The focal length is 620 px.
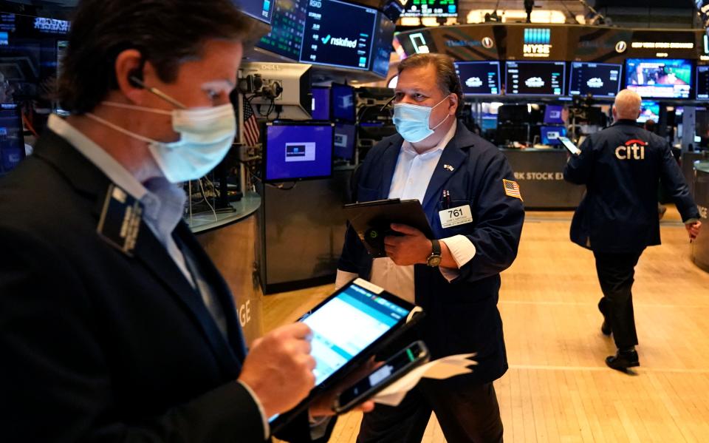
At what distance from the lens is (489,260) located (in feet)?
6.77

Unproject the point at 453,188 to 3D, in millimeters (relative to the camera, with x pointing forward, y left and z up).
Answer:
(2146, -339, 114)

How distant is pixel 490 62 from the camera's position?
10656mm

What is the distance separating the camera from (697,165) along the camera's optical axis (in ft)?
22.9

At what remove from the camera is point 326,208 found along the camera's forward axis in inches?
247

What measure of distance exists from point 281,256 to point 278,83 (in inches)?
78.3

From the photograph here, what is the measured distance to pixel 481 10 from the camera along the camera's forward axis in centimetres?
1633

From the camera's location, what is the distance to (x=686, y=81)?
10859mm

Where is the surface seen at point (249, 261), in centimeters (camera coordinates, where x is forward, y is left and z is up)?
(359, 60, -23)

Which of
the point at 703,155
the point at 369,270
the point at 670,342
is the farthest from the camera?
the point at 703,155

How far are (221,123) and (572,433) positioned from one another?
9.72 feet

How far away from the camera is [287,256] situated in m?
5.99

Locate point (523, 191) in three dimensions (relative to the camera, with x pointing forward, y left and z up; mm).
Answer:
(10719, -2901, 521)

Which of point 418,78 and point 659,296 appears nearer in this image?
point 418,78

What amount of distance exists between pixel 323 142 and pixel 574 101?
6529 mm

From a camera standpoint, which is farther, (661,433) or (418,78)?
(661,433)

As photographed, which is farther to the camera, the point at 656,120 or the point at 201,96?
the point at 656,120

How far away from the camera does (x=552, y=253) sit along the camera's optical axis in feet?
24.8

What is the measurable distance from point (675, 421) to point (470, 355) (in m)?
2.86

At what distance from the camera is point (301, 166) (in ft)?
17.8

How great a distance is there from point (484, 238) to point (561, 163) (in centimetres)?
920

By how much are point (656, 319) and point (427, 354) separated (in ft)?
15.7

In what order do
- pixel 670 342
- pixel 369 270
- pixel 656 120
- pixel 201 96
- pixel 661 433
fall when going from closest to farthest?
1. pixel 201 96
2. pixel 369 270
3. pixel 661 433
4. pixel 670 342
5. pixel 656 120
